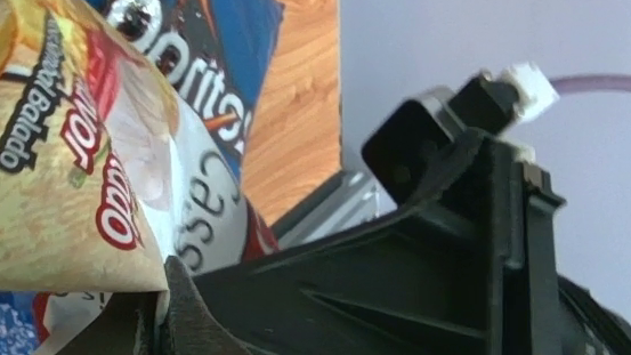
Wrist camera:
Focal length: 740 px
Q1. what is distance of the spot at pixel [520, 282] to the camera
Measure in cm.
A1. It's about 22.8 cm away.

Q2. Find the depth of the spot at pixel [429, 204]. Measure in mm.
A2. Close to 224 mm.

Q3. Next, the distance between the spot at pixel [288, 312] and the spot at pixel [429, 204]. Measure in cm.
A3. The distance is about 5.7 cm.

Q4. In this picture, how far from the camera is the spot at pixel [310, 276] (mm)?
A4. 201 mm from the camera.

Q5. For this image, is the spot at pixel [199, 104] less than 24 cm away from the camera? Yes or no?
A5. No.

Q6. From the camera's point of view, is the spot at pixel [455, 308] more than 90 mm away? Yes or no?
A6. Yes.

